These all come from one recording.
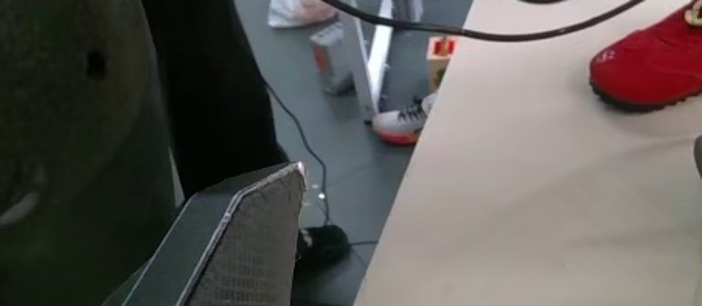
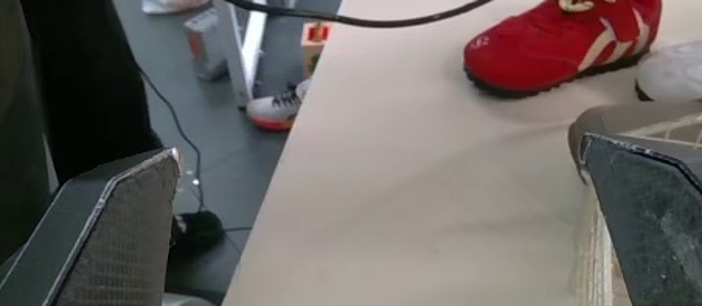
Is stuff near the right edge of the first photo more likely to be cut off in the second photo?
No
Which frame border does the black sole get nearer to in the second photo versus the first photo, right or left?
Left
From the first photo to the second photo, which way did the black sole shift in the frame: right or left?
Left
